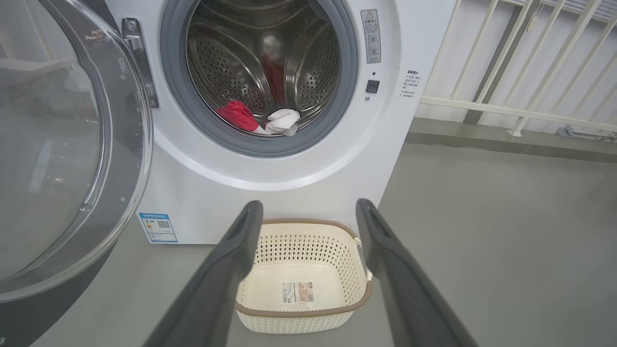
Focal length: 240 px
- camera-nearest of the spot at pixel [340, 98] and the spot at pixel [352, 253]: The spot at pixel [340, 98]
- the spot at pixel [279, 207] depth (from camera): 59 centimetres
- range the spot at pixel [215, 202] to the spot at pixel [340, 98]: 37 centimetres
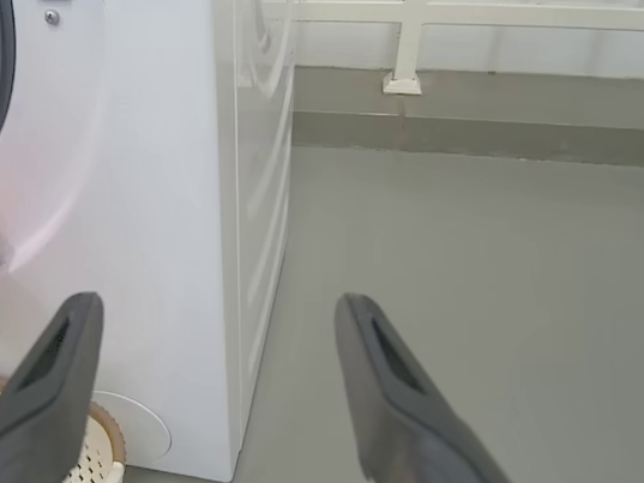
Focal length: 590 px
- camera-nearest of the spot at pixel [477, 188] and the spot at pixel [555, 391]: The spot at pixel [555, 391]
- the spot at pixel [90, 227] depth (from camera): 40 centimetres
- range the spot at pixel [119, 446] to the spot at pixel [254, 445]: 22 centimetres
